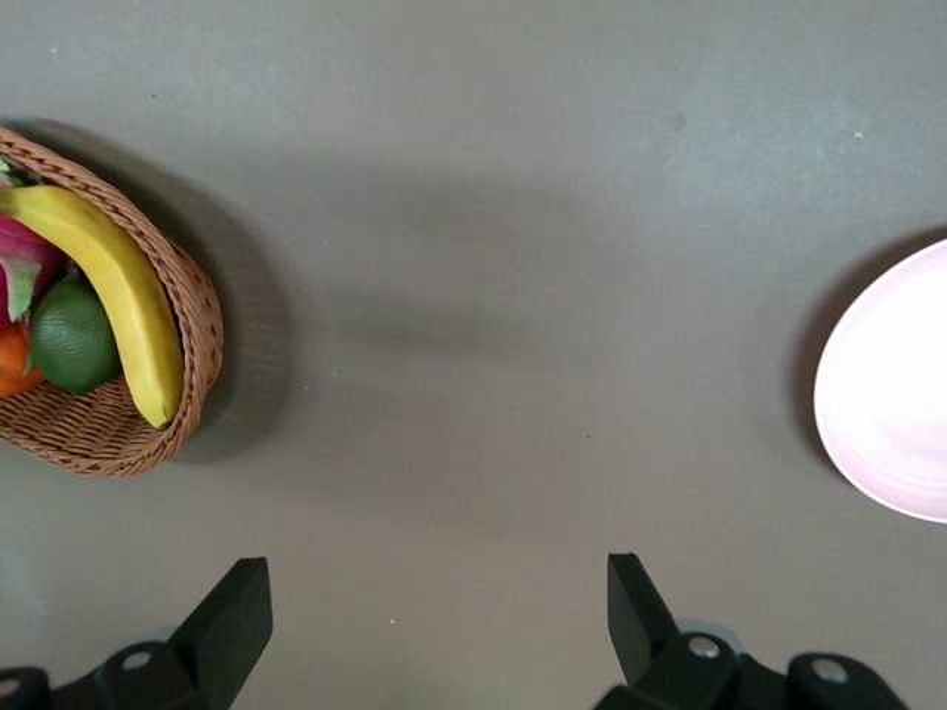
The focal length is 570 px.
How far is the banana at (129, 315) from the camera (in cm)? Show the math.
True size ≈ 16.6 cm
Endpoints: (40, 186), (181, 390)
Size in the image = √((181 - 40)² + (390 - 186)²) = 248 px
Depth = focal length × true size / size in the image = 570 × 16.6 / 248 = 38.2 cm
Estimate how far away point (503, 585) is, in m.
0.497
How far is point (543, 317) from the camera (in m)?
0.419
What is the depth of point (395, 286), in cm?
43.4
